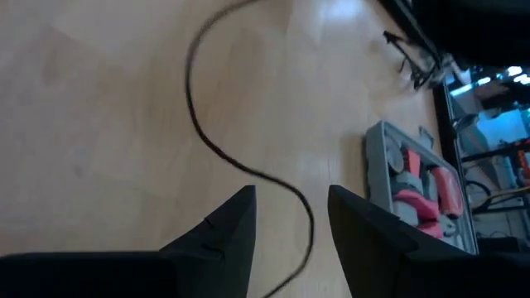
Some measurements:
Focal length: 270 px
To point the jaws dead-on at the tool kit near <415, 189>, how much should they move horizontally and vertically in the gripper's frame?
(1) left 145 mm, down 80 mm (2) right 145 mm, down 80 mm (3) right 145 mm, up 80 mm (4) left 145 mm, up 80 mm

(2)

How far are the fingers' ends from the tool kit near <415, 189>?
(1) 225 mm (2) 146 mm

(1)

